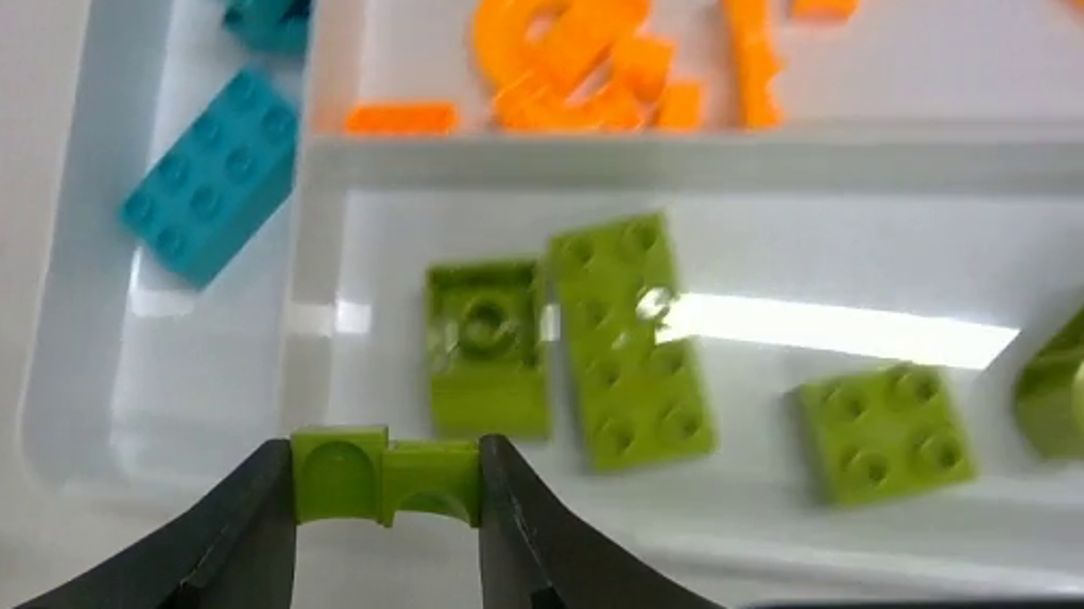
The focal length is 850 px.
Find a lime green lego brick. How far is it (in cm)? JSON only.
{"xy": [889, 436], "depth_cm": 20.0}
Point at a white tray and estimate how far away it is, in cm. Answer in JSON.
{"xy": [921, 211], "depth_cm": 22.2}
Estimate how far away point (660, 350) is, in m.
0.22
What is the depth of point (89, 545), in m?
0.27
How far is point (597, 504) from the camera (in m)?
0.23
